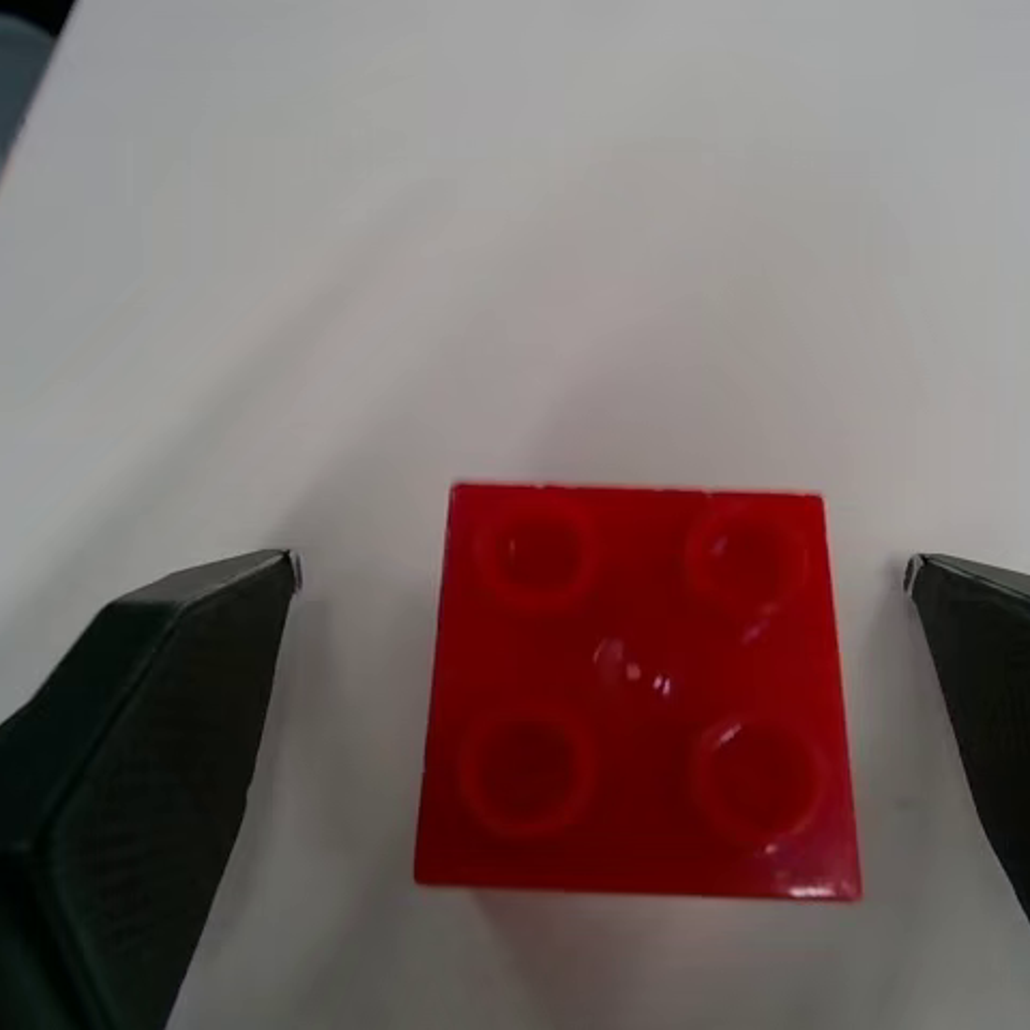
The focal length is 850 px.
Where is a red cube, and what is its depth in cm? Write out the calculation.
Position in the image: (638, 728)
Endpoints: (434, 682), (842, 698)
Span in the image = sqrt((842 - 434)**2 + (698 - 682)**2) = 408 px
Actual span ~ 3.3 cm
Distance = focal length * actual span / span in the image = 850 * 3.3 / 408 = 6.9 cm
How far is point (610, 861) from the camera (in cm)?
6.4
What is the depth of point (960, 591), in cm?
8.8
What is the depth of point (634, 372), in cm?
11.6
